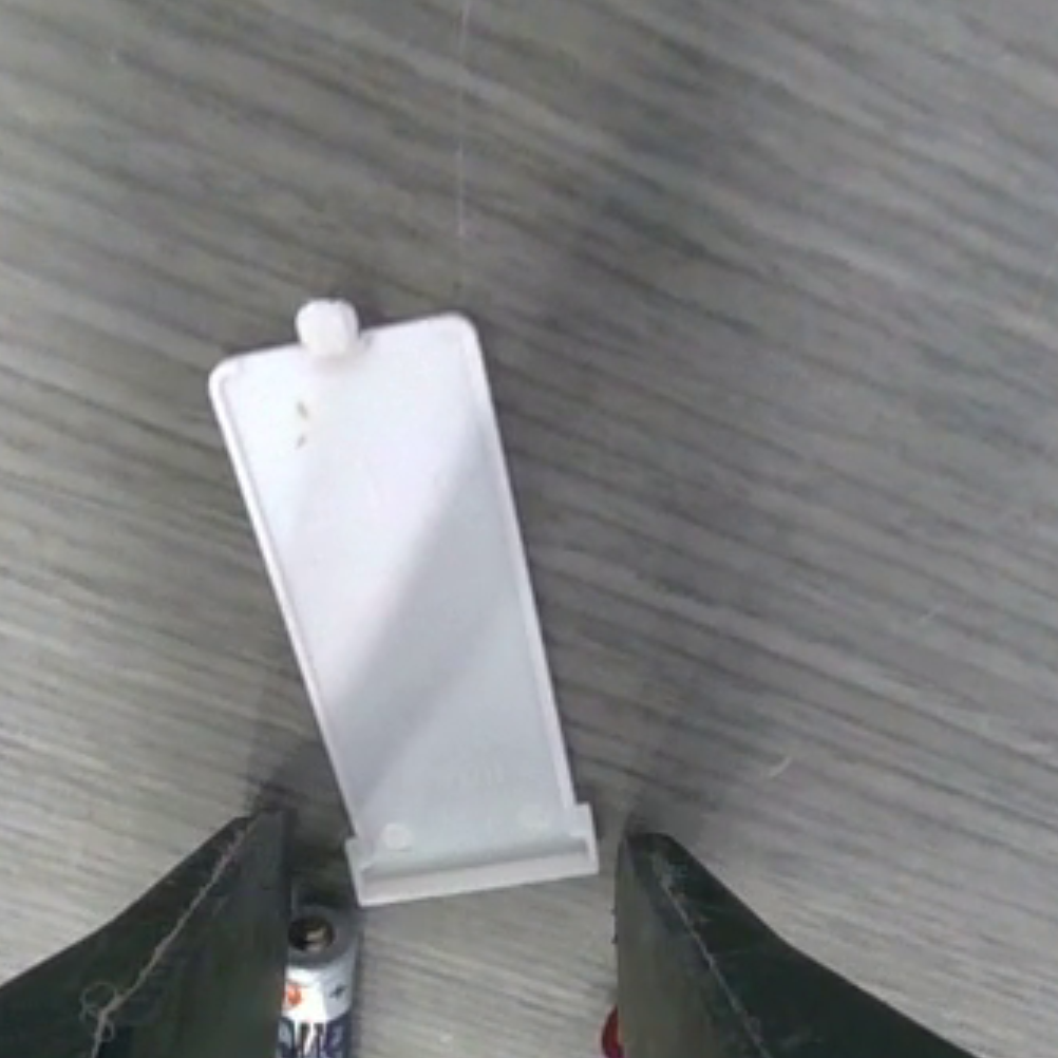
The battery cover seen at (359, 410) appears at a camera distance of 12.2 centimetres.
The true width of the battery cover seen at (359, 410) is 2.4 centimetres.
